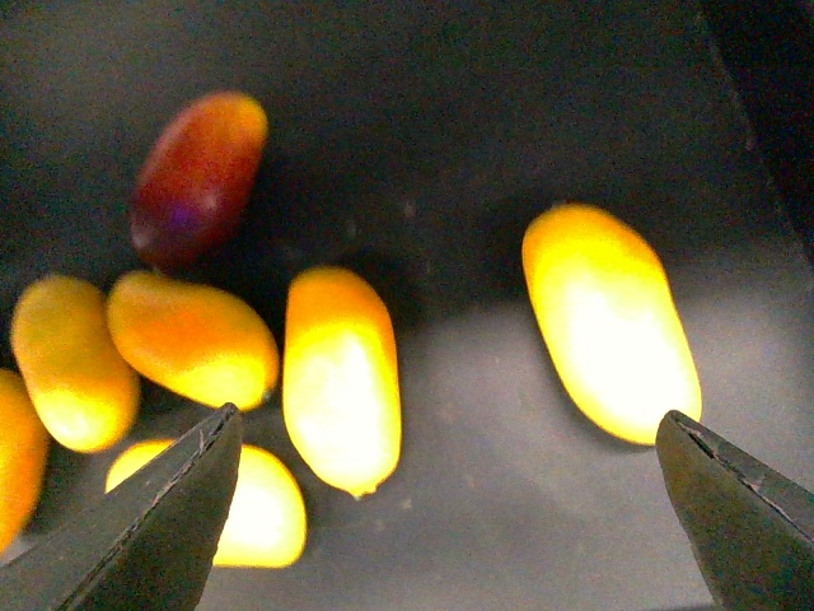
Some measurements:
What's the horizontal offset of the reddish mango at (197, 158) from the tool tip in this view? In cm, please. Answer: 13.3 centimetres to the left
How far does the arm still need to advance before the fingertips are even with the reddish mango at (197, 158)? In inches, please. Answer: 9.0 inches
